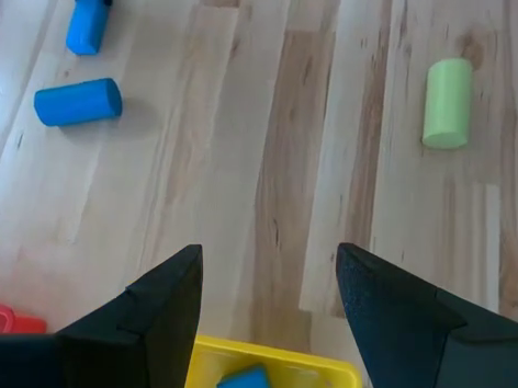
Q: Measuring in pixels up from the bottom edge of the photo, is the long blue block located at (89, 18) at a lesser height than the blue cylinder located at (87, 102)?
A: no
Q: After spinning the image a half circle, would the long blue block located at (89, 18) lie right or left of centre?
A: right
